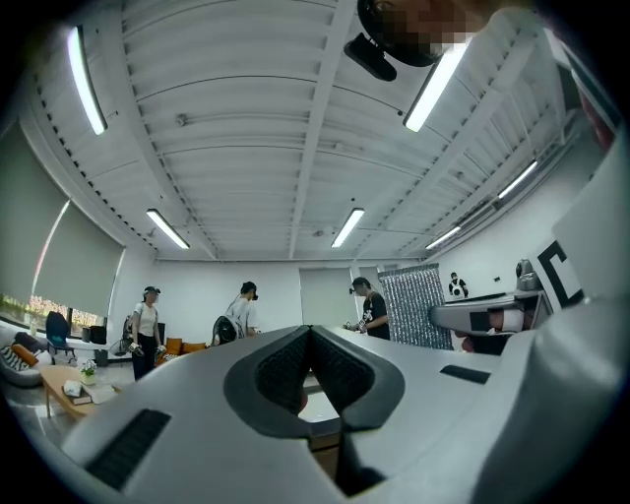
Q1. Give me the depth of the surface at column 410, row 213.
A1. 2.7 m

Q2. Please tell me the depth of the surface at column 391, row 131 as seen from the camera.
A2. 1.3 m

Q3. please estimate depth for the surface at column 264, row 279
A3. 3.5 m

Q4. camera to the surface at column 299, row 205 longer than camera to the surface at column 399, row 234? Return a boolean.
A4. False

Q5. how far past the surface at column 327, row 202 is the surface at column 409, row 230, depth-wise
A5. 1.1 m

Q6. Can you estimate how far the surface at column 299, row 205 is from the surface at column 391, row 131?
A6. 1.5 m

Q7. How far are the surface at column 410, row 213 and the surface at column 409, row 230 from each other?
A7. 0.8 m

